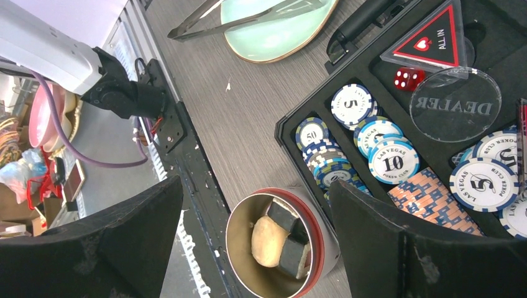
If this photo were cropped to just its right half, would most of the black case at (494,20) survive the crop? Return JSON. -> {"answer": "yes"}
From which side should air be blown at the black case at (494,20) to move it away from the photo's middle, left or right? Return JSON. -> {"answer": "left"}
